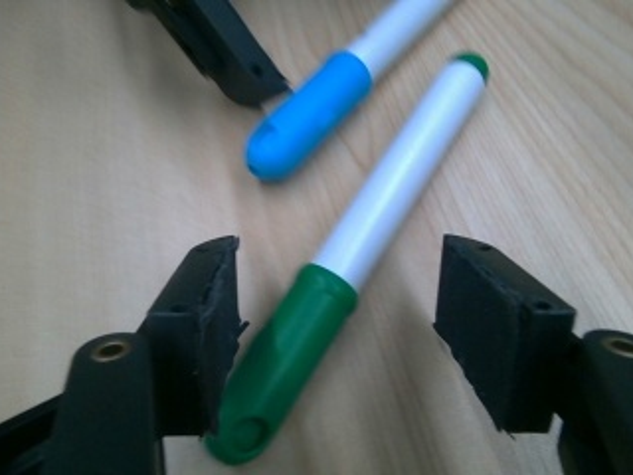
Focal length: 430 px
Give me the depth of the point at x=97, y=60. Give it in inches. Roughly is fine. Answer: Looks like 6 inches.
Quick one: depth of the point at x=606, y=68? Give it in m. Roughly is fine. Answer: Depth: 0.15 meters.
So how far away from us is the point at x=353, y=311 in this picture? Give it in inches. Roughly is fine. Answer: 4 inches.
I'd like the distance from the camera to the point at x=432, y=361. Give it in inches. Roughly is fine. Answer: Close to 4 inches.
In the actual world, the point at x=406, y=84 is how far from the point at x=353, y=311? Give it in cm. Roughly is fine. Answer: Around 8 centimeters, point to point.
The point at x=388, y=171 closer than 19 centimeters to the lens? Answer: yes
